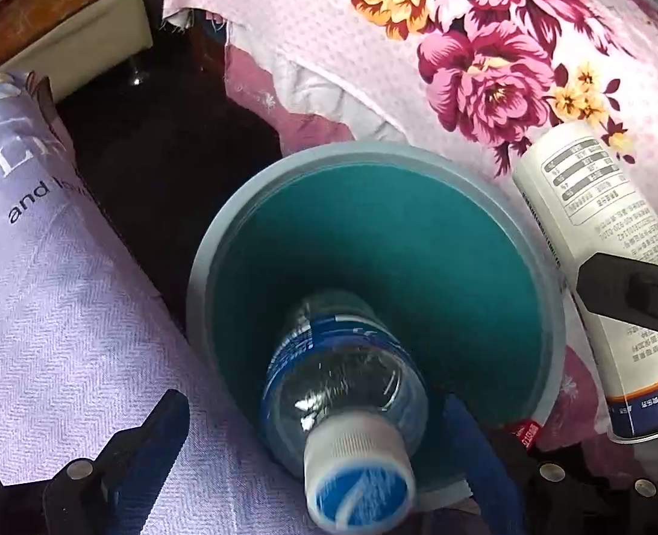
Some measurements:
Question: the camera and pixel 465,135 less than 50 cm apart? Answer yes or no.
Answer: yes

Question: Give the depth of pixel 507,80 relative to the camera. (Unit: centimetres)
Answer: 24.9

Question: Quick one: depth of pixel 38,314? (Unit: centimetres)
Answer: 12.8

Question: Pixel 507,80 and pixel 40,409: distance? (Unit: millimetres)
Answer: 367

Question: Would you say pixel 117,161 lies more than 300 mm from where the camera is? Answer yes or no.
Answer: yes

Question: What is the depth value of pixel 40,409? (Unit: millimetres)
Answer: 111

